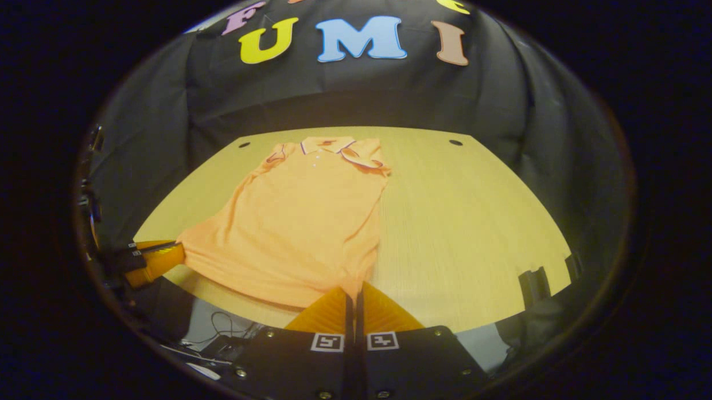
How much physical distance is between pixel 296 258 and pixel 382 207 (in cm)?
16.7

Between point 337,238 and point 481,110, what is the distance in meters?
0.838

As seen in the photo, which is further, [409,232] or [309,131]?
[309,131]

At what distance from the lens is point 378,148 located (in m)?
0.487

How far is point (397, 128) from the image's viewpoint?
0.676m

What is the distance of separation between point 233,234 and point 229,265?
0.221ft

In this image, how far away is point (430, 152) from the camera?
1.611 feet

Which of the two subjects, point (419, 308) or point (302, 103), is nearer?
point (419, 308)

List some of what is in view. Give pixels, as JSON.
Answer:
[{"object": "sleeves", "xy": [368, 156]}]

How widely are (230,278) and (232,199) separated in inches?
7.84

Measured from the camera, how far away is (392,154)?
47.4 cm

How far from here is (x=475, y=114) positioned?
1.995 feet

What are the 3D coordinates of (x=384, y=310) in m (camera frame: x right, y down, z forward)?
(0.018, 0.080, 0.096)

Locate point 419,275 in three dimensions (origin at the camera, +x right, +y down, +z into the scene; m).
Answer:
(0.081, 0.108, 0.204)

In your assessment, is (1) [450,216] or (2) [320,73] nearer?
(1) [450,216]

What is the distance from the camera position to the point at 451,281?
0.191 meters

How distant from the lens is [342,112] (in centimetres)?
67.0

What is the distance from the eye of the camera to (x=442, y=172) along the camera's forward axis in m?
0.397
